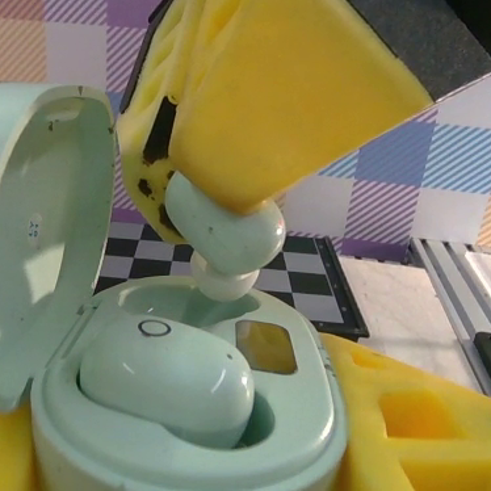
Input: Does nudging the lid toward the left edge of the picture mean closing in on the seated earbud @ (163, 372) sideways?
Output: no
Input: After releasing the lid, which way in the camera image should the wrist move to get to the seated earbud @ (163, 372), right or left?
Output: right
Input: Nudging the charging case @ (0, 314) so it sits further from the image's vertical centre line means moving it which way, right or left?
Output: left
Input: Which half, bottom or top, does the charging case @ (0, 314) occupy after the frame is given a three-quarter turn anticlockwise?
Output: top
